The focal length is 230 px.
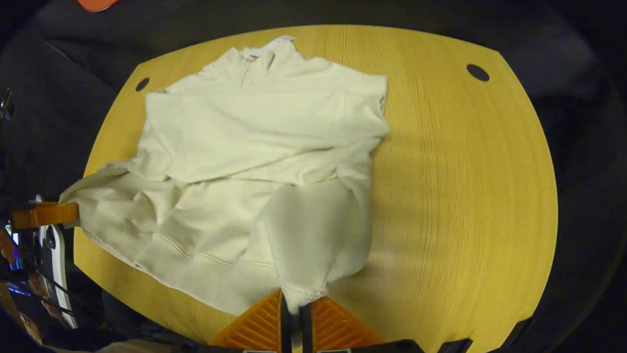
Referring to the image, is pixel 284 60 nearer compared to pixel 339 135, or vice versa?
pixel 339 135

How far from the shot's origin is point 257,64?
41.9 centimetres

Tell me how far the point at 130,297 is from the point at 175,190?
0.30 metres

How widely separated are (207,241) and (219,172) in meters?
0.12

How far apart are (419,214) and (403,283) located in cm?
11.0

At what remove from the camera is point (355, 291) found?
0.27 metres

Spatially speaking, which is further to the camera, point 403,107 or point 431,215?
point 403,107

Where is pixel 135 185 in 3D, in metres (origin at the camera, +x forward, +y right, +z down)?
(0.329, -0.333, 0.015)

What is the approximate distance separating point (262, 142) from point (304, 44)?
0.30m

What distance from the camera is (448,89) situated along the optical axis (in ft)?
1.15

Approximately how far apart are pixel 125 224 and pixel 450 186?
1.681 feet

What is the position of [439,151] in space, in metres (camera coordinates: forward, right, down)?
(0.314, 0.198, -0.046)

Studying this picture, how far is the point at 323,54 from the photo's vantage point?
1.366 feet

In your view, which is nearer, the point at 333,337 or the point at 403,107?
the point at 333,337

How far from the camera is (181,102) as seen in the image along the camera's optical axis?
0.39 m

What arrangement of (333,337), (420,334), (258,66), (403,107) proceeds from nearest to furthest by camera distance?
1. (333,337)
2. (420,334)
3. (403,107)
4. (258,66)

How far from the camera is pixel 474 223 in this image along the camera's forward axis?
270 mm

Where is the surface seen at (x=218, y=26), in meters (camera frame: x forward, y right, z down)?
(0.450, -0.244, -0.472)

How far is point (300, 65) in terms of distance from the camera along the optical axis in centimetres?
39.9

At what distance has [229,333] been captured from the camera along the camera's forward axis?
79 millimetres

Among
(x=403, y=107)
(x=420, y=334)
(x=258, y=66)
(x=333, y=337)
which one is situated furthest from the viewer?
(x=258, y=66)

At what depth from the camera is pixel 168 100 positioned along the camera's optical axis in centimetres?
39.2

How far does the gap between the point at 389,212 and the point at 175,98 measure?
1.577 feet
